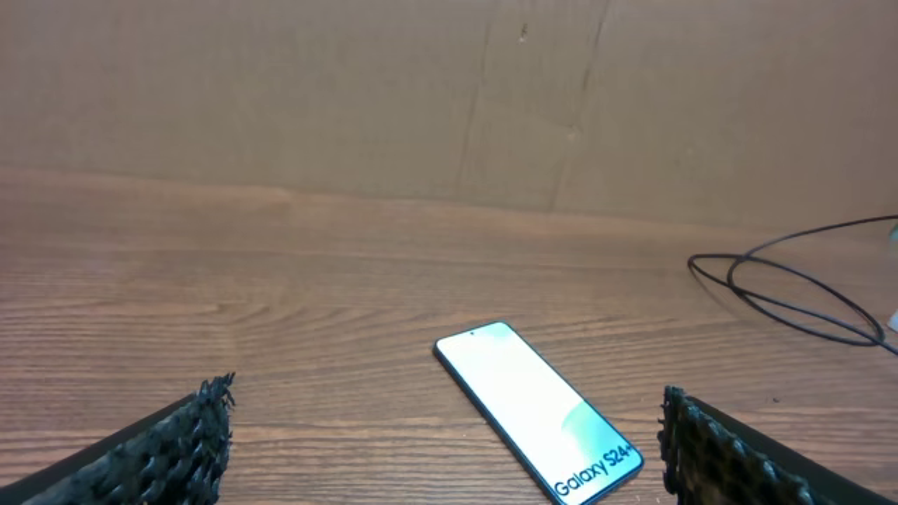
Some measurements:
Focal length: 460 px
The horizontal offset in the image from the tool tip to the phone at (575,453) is 8.2 cm right.
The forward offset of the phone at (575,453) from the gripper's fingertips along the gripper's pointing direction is 13.6 cm.
